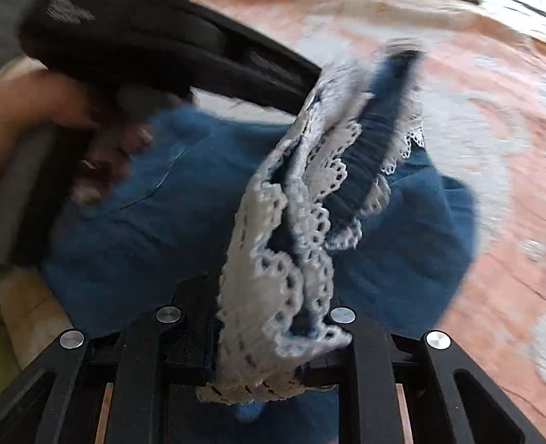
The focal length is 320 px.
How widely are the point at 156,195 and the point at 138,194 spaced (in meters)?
0.015

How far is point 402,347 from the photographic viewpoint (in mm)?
79

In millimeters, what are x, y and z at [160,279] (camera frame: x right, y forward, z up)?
(-63, 169, -34)

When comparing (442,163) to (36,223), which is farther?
(442,163)

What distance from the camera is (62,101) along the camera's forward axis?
3.57 inches

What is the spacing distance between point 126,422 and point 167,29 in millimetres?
107

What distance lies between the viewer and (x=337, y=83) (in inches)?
4.25

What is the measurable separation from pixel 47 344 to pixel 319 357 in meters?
0.173

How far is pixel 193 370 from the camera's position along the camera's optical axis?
6.9 cm

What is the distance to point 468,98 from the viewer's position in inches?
11.39

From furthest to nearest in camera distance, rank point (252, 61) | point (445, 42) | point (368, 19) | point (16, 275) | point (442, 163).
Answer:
point (368, 19) → point (445, 42) → point (442, 163) → point (16, 275) → point (252, 61)

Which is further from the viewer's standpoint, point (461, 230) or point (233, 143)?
point (233, 143)

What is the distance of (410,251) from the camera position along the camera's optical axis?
0.171 m

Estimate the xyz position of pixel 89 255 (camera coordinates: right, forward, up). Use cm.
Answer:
(-11.5, 17.5, -2.4)

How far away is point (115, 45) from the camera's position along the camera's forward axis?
80 millimetres

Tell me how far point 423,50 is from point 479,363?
399 millimetres

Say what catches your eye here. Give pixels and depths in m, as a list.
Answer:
- bed [508, 171]: 0.226 m
- blue pants [169, 185]: 0.213 m

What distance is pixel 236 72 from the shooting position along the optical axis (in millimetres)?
100
